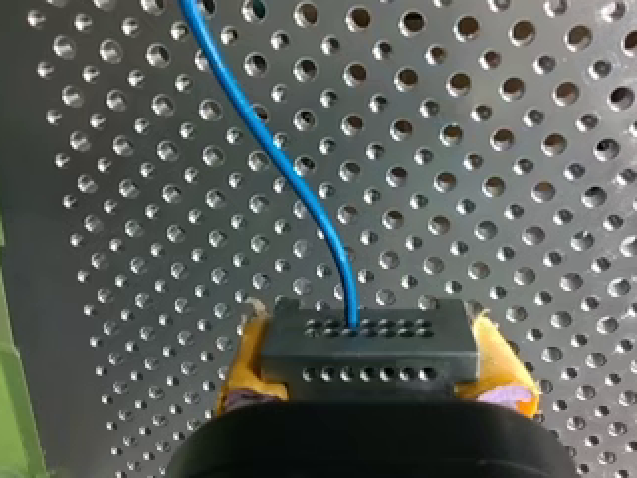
Prompt: From where this photo was taken, how far away is the black connector at pixel column 369, row 345 (centimetres)? Answer in JSON.
Response: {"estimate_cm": 12.1}

Prompt: Let me know the depth of the spot at column 341, row 96. Measure in centimetres. Answer in JSON.
Response: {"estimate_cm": 24.2}

Prompt: How far is the spot at column 570, row 166 from me, looking through this camera (centimetres)? Answer in JSON.
Response: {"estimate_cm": 23.6}

Prompt: does the spot at column 202, row 172 exceed 20 centimeters in distance from the camera
Answer in JSON.
Response: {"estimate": true}

